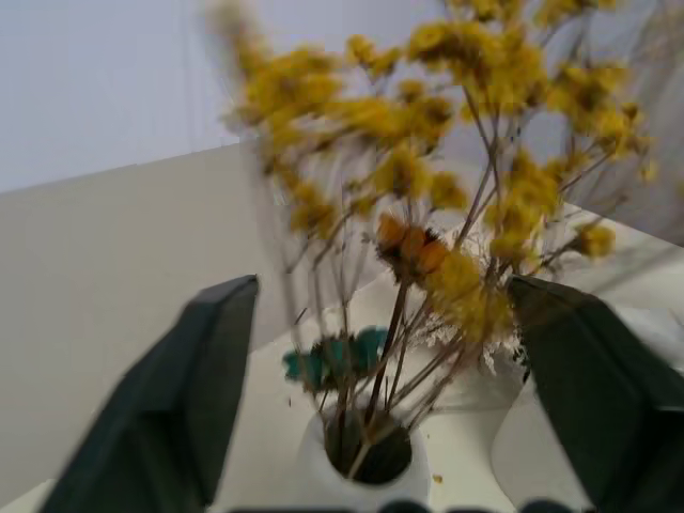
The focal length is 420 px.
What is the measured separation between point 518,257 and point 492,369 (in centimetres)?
29.4

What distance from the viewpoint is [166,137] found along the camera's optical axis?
627 millimetres

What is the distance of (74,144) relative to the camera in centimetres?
53.8

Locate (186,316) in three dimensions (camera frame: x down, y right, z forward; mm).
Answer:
(10, -28, 76)

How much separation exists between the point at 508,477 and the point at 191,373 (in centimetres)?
27.7

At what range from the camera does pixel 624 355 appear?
67mm

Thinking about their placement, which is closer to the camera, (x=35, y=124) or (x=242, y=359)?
(x=242, y=359)

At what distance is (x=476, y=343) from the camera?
12.5 cm

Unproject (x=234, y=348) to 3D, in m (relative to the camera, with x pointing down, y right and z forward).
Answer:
(0.018, -0.022, 0.085)

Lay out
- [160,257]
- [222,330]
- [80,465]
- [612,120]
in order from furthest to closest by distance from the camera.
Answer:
[160,257] > [612,120] > [222,330] > [80,465]

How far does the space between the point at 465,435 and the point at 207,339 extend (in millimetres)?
301

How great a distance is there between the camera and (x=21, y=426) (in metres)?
0.282

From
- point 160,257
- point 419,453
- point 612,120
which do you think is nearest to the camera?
point 612,120

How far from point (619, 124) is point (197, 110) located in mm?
631

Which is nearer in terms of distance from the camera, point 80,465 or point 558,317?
point 80,465

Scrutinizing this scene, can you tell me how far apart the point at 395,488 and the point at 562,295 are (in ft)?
0.323

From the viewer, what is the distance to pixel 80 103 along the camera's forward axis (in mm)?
521

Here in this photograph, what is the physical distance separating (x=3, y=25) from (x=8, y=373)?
14.59 inches

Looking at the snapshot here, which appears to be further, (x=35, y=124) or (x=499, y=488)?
(x=35, y=124)

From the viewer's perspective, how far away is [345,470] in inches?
6.09

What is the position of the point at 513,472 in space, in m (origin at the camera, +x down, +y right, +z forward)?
(0.138, 0.110, 0.270)

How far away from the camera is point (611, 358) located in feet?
0.222

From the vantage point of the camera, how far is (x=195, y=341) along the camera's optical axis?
7.0cm
